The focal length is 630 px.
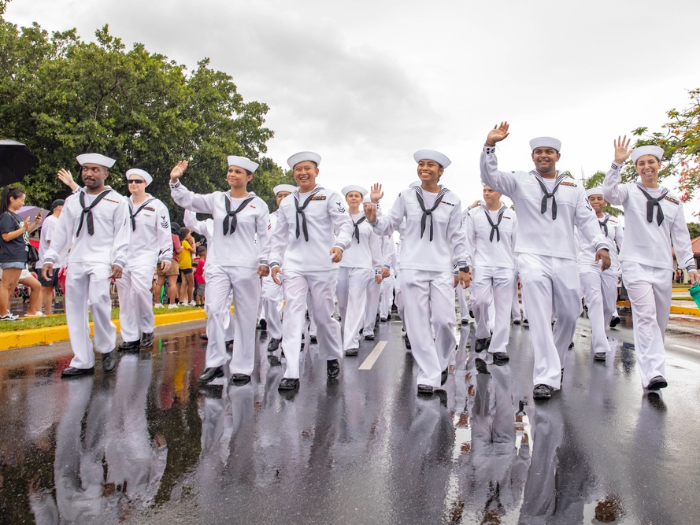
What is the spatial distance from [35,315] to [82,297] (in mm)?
5720

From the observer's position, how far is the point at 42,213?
20062 millimetres

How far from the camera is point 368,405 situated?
514cm

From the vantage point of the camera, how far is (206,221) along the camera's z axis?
28.8ft

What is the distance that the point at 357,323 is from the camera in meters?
8.63

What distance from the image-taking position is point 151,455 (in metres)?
3.71

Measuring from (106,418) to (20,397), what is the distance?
3.92ft

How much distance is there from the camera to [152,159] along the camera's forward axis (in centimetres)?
2659

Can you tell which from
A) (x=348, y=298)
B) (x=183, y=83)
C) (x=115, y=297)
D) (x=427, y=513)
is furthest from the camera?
(x=183, y=83)

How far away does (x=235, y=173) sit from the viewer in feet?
21.8

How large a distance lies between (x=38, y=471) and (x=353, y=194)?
691 centimetres

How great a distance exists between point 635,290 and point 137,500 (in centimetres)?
500

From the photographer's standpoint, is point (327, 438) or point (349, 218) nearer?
point (327, 438)

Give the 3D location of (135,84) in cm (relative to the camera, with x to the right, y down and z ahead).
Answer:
(-880, -729, 2584)

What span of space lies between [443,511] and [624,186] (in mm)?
4653

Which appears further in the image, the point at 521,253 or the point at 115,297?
the point at 115,297

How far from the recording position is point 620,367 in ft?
23.4

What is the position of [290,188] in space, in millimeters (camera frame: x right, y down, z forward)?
(-887, -1112, 9472)

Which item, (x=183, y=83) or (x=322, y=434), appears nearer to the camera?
(x=322, y=434)

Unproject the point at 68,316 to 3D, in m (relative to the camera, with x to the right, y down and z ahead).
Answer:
(-2.97, 0.56, 6.64)

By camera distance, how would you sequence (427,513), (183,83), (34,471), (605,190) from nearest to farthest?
1. (427,513)
2. (34,471)
3. (605,190)
4. (183,83)

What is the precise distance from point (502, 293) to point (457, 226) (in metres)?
2.63

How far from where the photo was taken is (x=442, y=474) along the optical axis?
338cm
